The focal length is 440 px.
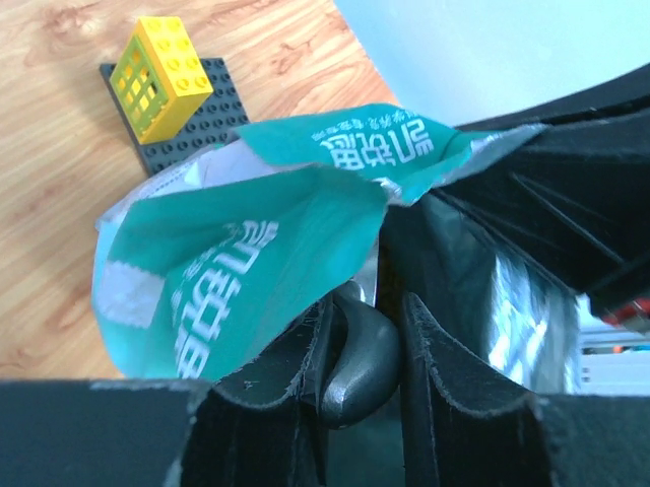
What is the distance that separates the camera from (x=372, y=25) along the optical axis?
68.7 centimetres

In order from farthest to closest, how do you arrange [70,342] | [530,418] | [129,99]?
[129,99] > [70,342] > [530,418]

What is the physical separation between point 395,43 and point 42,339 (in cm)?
60.5

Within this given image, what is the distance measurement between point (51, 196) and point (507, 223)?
36.8 cm

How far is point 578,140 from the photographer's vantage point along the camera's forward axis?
12.2cm

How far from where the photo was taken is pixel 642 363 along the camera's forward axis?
418mm

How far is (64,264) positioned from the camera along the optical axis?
1.239ft

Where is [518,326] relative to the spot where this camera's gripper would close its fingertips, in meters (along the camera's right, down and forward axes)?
(0.056, 0.012, 0.007)

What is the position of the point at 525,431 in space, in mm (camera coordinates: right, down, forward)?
(18, 17, 37)

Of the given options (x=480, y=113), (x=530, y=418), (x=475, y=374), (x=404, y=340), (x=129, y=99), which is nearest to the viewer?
(x=530, y=418)

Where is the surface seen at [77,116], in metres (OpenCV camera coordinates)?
(-0.214, -0.111, 0.408)

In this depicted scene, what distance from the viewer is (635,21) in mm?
504

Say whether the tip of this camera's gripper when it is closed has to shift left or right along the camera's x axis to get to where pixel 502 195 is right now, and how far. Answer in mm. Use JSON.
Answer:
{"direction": "right", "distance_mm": 46}

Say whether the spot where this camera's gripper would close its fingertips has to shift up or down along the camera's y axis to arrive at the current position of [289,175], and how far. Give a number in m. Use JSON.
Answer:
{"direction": "up", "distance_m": 0.040}

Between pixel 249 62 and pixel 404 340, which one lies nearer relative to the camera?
pixel 404 340

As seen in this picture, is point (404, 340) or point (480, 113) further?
point (480, 113)

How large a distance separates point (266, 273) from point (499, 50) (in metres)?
0.614

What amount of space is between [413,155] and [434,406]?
0.296ft

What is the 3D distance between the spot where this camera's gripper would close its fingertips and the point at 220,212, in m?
0.060

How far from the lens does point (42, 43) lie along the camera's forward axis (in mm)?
403

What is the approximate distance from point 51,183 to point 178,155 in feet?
0.355

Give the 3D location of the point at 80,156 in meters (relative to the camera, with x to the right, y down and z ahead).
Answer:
(-0.209, -0.075, 0.402)

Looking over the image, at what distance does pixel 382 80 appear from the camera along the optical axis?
0.687 m

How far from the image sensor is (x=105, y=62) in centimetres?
43.3

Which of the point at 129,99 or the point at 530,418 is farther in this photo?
the point at 129,99

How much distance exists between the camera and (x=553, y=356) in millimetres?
156

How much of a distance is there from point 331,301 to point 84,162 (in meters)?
0.358
